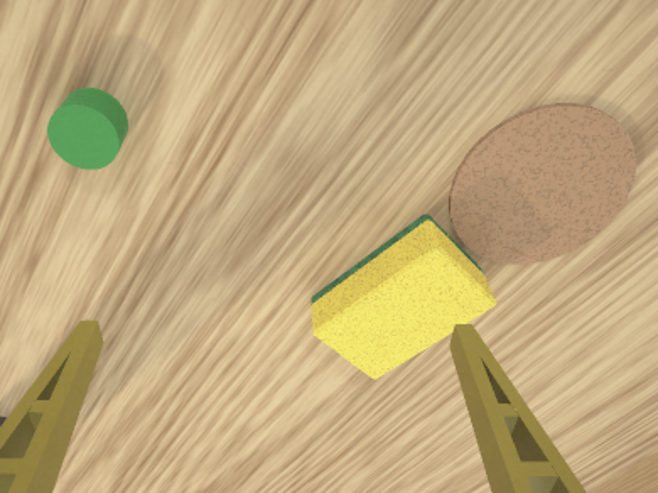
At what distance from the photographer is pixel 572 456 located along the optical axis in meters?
0.508

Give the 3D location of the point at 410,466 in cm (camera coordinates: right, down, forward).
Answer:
(7.2, 19.6, 50.4)

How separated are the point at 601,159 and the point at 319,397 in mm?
255

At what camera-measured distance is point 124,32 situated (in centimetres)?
27.7

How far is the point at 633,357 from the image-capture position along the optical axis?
17.17 inches

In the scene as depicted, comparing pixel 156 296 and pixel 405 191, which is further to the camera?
pixel 156 296

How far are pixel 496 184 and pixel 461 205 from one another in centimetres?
2.2

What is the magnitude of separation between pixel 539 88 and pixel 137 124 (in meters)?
0.212

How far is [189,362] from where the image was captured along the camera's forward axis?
1.347 feet

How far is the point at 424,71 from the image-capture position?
29.9 cm

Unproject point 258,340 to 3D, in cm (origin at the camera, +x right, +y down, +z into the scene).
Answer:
(-5.0, 6.7, 40.2)

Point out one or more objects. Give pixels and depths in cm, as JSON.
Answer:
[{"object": "sponge", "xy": [400, 299], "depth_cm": 34.1}, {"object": "coaster", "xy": [542, 183], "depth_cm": 33.8}, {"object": "cap", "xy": [88, 129], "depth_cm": 27.9}]

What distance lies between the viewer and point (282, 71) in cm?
29.4

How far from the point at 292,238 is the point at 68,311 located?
163 mm

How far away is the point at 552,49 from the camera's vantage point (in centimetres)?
29.8

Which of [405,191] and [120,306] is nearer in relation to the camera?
[405,191]

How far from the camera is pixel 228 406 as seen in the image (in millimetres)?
442
